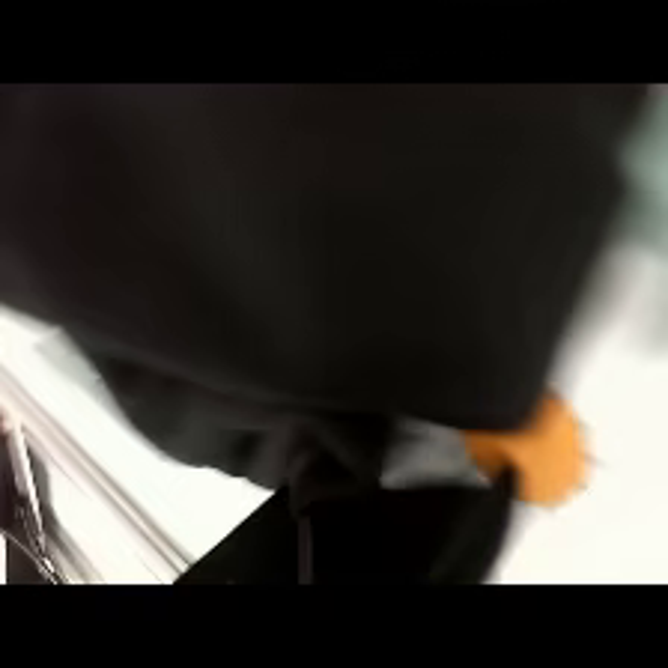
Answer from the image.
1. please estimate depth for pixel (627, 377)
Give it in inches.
approx. 6.4 inches
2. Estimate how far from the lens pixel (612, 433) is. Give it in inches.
approx. 6.7 inches
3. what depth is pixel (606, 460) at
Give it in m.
approx. 0.174 metres
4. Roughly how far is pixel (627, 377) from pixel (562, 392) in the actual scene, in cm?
approx. 1.8 centimetres
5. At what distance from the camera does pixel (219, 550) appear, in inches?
approx. 5.8 inches
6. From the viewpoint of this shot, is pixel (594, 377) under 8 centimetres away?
nope
